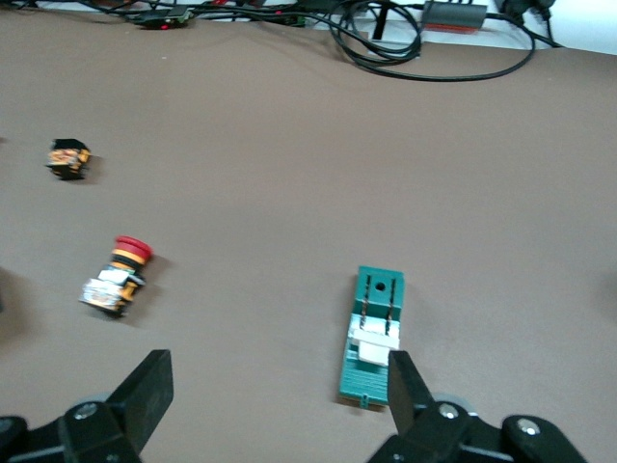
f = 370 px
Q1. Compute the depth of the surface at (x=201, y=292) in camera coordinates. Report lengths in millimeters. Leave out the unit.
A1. 378

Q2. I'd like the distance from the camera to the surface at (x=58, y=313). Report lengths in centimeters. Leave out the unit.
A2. 37.4

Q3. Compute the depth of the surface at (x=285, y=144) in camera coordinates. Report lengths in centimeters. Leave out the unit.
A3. 47.3

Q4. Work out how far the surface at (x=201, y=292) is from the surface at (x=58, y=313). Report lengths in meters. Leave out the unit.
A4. 0.145

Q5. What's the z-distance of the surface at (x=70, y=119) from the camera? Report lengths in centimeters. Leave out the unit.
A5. 51.8

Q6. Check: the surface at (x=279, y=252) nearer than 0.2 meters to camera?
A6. No

